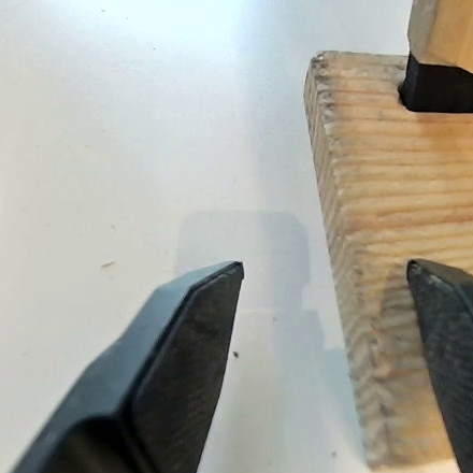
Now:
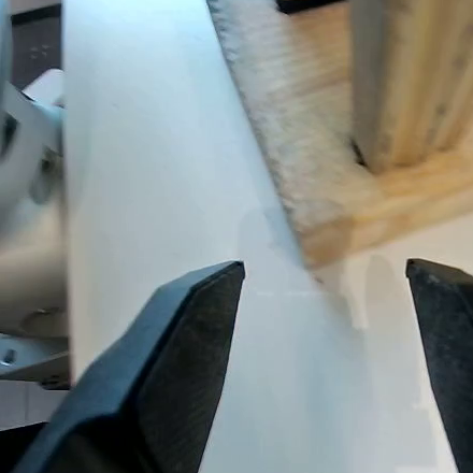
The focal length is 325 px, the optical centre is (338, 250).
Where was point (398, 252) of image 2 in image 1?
[265, 272]
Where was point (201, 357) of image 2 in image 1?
on the gripper
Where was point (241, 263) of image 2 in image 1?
on the gripper
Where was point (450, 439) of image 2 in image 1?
on the gripper
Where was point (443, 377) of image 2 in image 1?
on the gripper
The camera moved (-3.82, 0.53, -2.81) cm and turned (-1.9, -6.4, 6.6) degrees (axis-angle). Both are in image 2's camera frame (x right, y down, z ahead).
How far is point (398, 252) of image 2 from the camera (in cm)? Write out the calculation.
Match in image 1: (265, 272)
Lens distortion: small
With the camera's turn undone = (265, 272) rotated by (1.9, 6.4, -6.6) degrees = (305, 267)
Disparity in x = 305 - 398 = -93 px
Pixels from centre = 305 - 338 = -33 px
Depth = (focal length * move right - pixels from centre * move ahead) / disparity = (325 * (-3.82) - (-33) * (-2.81)) / (-93) = (-1241.5 - 92.73) / (-93) = -1334.23 / (-93) = 14.3 cm
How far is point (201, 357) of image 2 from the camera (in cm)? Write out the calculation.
Match in image 1: it moves with the camera, so can't triangulate
Depth ≈ 7.3 cm
